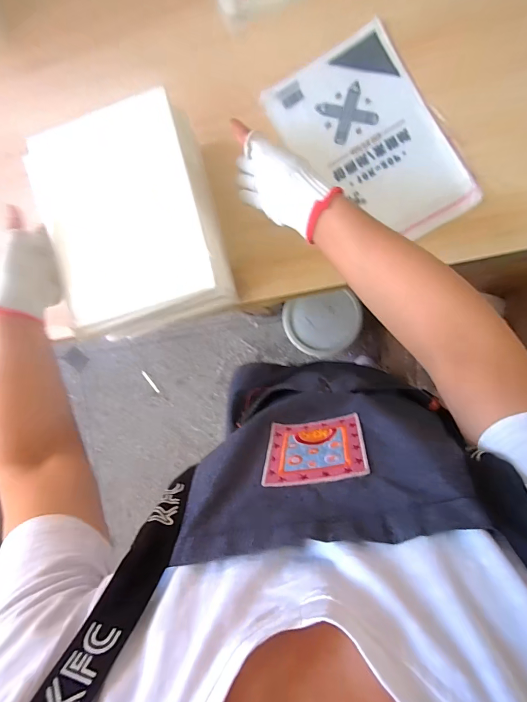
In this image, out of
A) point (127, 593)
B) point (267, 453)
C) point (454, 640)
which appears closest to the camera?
point (454, 640)

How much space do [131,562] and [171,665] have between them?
65mm

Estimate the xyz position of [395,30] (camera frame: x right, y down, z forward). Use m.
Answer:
(0.207, -0.504, 0.554)

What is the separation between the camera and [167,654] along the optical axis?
18.0cm

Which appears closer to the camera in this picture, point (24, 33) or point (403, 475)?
point (403, 475)

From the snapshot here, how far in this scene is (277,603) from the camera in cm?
18.7

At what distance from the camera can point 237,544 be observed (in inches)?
8.79

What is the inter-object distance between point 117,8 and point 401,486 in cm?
85.0

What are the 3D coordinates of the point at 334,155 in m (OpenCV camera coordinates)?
(0.109, -0.301, 0.544)

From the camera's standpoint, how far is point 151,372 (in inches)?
57.88

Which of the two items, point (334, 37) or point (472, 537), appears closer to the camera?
point (472, 537)

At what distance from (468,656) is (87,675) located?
0.18 metres

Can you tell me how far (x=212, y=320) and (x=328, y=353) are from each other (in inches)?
19.55

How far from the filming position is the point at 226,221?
1.757 feet

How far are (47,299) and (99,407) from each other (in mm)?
1106

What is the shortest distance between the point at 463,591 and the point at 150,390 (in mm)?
1431

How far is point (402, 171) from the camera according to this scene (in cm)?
53.0

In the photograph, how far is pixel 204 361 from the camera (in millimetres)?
1453

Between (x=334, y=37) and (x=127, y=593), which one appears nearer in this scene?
(x=127, y=593)

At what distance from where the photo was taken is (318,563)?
207mm

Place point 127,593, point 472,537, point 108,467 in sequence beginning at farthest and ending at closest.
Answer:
1. point 108,467
2. point 127,593
3. point 472,537

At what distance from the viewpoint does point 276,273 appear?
568 millimetres

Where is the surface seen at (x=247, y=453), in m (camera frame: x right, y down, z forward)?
(-0.014, 0.087, 0.302)
